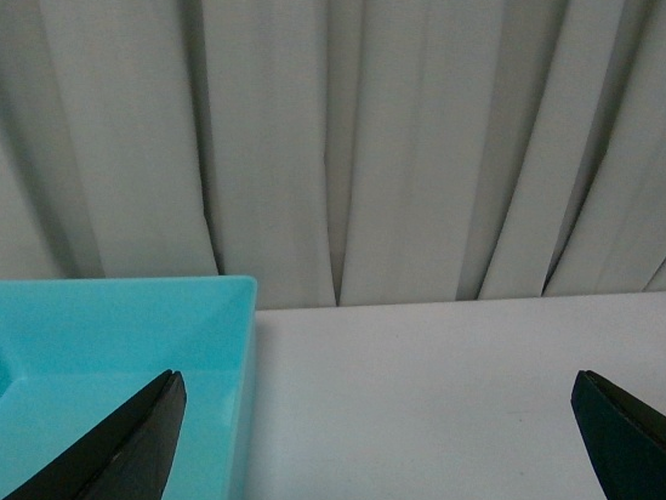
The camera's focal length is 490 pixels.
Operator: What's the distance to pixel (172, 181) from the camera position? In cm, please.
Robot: Pixel (172, 181) sits about 44.3 cm away.
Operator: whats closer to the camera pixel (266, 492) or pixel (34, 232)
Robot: Pixel (266, 492), by the look of it.
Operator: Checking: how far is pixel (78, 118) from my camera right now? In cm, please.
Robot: I'd say 41.0 cm.
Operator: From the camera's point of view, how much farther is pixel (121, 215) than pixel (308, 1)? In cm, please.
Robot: 9.0 cm, approximately.
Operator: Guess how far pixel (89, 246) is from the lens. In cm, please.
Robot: About 50.0 cm from the camera.
